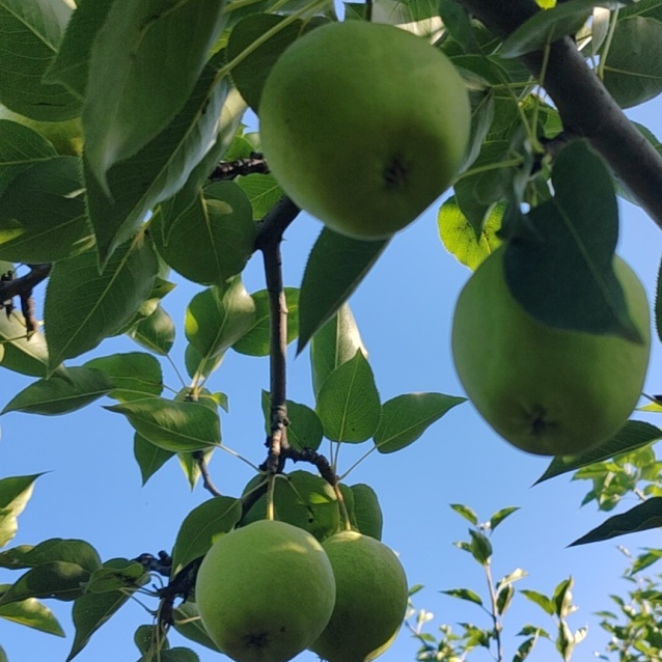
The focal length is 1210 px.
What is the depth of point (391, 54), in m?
0.386
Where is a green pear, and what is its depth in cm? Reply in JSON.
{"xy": [363, 126], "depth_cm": 37.7}
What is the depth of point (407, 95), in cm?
38.0
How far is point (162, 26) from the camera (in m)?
0.375
